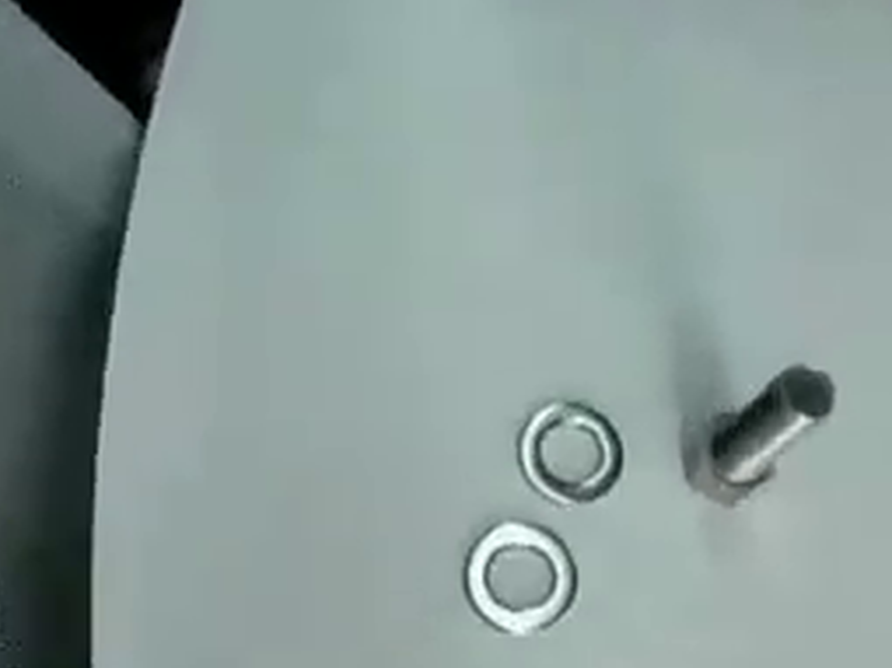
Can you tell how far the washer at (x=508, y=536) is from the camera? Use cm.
24.0 cm

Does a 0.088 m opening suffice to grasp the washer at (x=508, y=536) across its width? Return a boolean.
True

